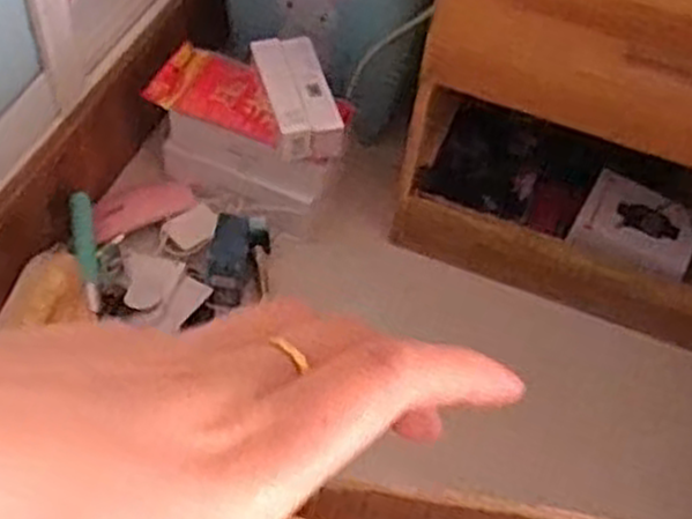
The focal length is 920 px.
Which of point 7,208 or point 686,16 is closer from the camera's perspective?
point 686,16

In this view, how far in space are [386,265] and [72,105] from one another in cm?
38.7

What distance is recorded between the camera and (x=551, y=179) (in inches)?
41.67

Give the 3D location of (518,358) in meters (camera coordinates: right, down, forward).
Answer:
(0.200, 0.116, 1.083)

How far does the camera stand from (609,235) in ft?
3.249

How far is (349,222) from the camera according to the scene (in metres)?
1.046

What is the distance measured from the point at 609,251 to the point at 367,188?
26.9 centimetres

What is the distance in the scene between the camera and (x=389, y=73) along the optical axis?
3.295ft

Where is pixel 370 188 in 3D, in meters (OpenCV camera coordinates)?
(0.027, -0.079, 1.047)

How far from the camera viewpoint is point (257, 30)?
3.453 ft

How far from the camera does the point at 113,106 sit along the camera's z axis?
999 mm

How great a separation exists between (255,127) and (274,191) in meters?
0.074

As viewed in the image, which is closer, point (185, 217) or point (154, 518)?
point (154, 518)

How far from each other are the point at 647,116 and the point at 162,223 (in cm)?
50.4

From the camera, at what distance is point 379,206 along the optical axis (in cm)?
105.9

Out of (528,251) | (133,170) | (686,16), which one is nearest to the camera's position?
(686,16)

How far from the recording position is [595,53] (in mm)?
766

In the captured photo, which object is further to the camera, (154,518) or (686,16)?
(686,16)

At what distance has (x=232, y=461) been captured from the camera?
18.8cm

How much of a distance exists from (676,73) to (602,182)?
284 millimetres

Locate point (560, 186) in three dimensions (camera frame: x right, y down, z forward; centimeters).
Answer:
(24.0, -8.1, 104.6)

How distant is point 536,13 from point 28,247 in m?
0.532

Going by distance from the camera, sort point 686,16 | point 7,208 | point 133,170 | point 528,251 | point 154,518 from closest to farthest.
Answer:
point 154,518
point 686,16
point 7,208
point 528,251
point 133,170
